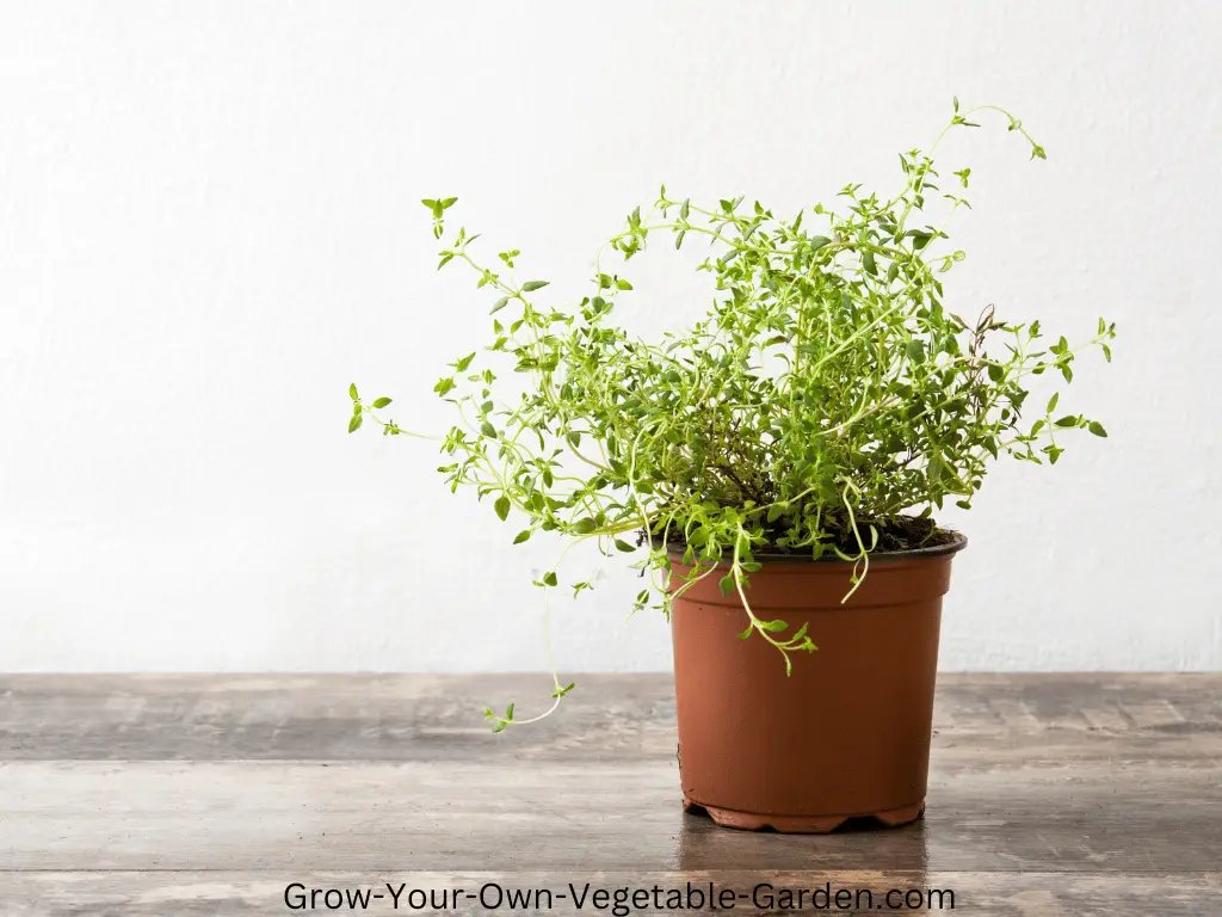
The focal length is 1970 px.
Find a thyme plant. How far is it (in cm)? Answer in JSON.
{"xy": [752, 393], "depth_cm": 72.2}
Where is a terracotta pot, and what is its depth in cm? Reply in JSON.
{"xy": [822, 701], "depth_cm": 72.4}
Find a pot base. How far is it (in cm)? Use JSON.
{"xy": [801, 820], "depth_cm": 72.8}
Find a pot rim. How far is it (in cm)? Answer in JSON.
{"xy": [835, 560], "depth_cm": 71.6}
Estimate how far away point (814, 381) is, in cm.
71.0
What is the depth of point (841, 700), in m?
0.72
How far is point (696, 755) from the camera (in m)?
0.75
